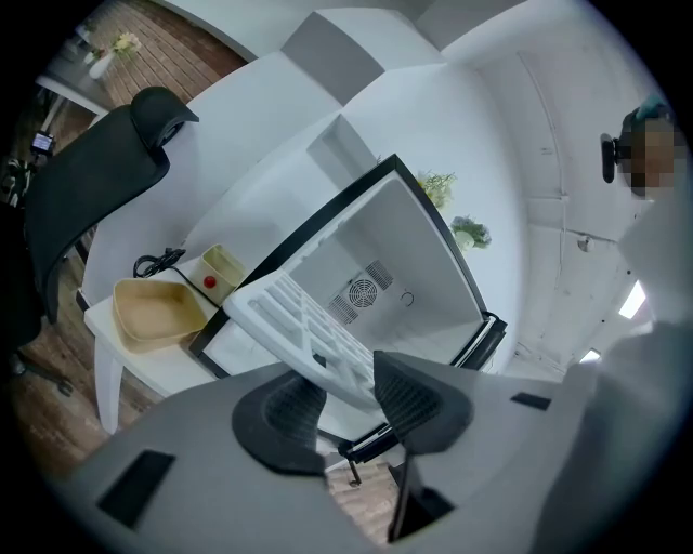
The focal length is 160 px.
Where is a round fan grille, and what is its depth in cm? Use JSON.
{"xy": [362, 293], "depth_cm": 43.9}
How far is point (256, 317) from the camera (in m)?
0.072
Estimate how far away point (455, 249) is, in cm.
25.2
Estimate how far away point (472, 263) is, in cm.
91.0
